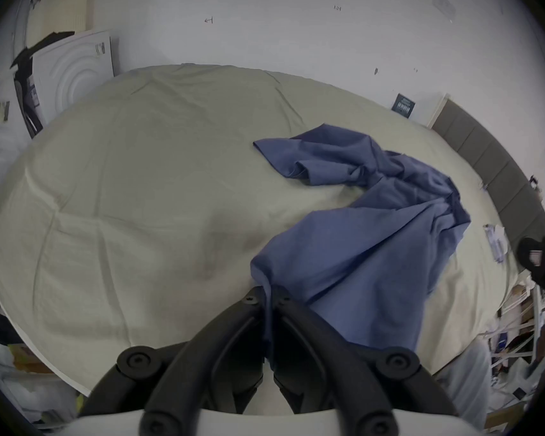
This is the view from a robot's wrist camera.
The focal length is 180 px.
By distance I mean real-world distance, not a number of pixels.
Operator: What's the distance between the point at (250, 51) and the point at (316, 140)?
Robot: Estimated: 0.877 metres.
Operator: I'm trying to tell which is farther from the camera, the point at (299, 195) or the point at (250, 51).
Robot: I think the point at (250, 51).
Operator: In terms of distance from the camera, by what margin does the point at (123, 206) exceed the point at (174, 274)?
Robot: About 0.022 metres.
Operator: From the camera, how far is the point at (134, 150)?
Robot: The camera is 0.214 metres from the point at (134, 150).
